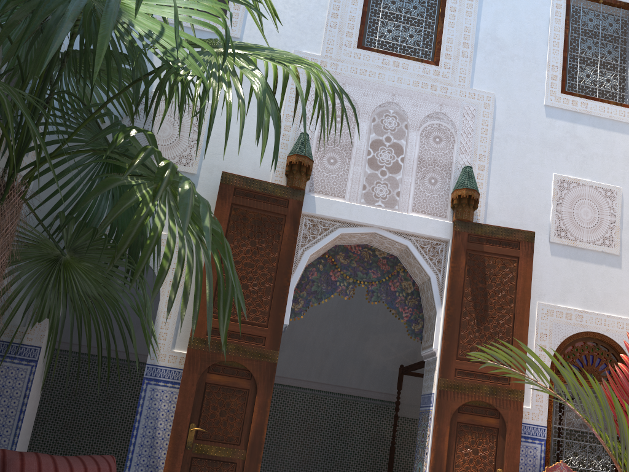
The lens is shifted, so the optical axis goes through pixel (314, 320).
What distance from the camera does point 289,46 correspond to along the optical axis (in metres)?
3.98

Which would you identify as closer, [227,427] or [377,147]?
[227,427]

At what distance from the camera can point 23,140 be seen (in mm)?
2479

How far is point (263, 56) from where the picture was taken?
7.97 feet

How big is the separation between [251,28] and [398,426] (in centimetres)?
420

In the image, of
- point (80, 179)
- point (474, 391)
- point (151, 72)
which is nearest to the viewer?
point (151, 72)

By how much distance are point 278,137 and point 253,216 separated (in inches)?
49.7

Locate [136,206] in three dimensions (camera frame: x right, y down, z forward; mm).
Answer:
(-1070, -689, 3227)

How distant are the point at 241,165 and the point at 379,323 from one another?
3277 mm

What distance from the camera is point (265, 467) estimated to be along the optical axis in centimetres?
607

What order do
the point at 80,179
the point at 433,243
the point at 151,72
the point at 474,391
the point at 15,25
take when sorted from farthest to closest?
the point at 433,243
the point at 474,391
the point at 80,179
the point at 151,72
the point at 15,25

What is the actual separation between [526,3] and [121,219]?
3613 mm

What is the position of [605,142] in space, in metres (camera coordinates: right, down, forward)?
(2.26, -1.38, 4.17)

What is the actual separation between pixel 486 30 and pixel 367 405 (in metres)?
3.98

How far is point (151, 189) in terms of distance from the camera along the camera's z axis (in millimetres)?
2608

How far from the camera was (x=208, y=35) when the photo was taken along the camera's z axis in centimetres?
391

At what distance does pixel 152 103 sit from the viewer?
7.52 ft

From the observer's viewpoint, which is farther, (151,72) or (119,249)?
(119,249)

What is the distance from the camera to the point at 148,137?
7.28 ft

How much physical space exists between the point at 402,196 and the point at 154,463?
2.46 metres

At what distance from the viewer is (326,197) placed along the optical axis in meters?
3.79

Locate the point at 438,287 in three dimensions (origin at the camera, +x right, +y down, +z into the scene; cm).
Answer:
(88, -24, 379)

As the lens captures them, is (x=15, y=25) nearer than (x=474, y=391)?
Yes
